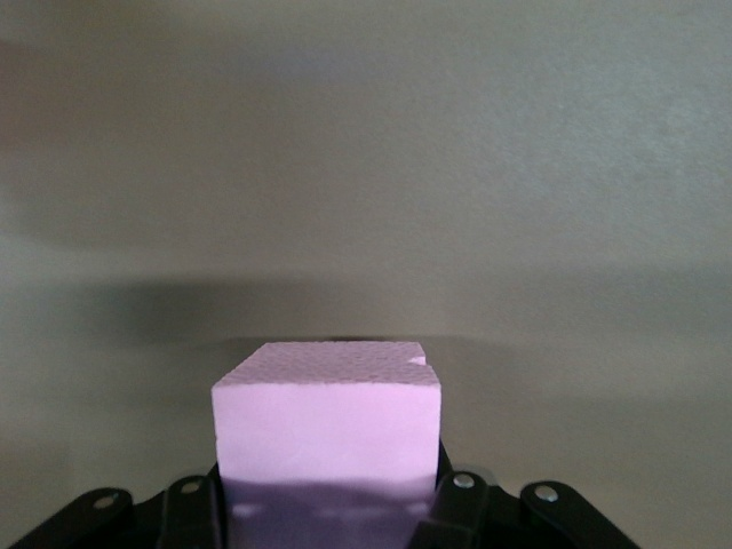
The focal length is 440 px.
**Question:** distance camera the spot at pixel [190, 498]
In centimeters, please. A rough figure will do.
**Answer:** about 11 cm

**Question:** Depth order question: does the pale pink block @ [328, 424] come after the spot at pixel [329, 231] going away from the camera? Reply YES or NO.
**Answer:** NO

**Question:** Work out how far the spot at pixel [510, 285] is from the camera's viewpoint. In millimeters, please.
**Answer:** about 203 mm

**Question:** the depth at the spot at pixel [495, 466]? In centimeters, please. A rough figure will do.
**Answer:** about 21 cm

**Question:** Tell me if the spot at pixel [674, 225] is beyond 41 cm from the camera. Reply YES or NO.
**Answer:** NO

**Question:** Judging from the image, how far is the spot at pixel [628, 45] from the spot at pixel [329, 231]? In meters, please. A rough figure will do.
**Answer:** about 0.15 m

